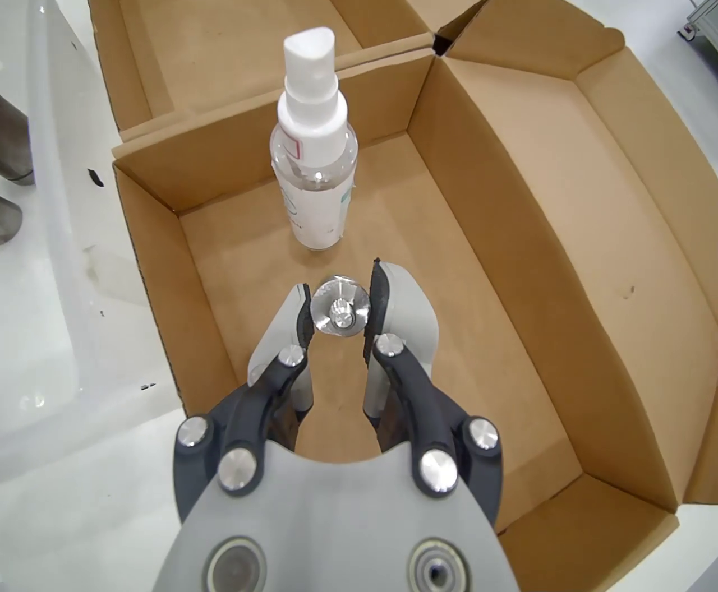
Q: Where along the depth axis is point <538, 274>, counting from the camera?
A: 168 mm.
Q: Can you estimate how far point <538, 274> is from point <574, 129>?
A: 145 mm.
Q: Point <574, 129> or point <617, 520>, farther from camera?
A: Point <574, 129>.
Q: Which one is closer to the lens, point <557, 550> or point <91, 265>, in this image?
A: Point <91, 265>.
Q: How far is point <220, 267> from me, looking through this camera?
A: 196 mm.
